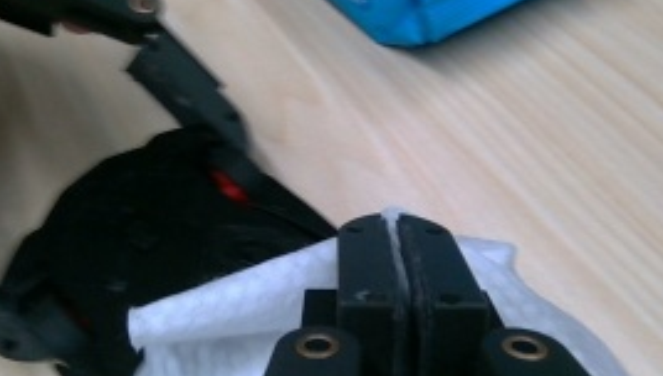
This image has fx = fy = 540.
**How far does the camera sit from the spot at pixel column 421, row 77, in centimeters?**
The depth is 21.2 centimeters.

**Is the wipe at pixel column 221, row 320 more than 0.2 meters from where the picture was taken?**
nope

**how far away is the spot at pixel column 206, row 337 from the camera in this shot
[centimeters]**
Depth: 9.5 centimeters.

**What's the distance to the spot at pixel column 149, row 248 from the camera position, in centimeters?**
Somewhere near 12.7 centimeters.

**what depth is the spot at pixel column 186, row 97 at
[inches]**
5.7 inches from the camera.

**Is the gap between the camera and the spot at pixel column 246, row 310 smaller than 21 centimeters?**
yep

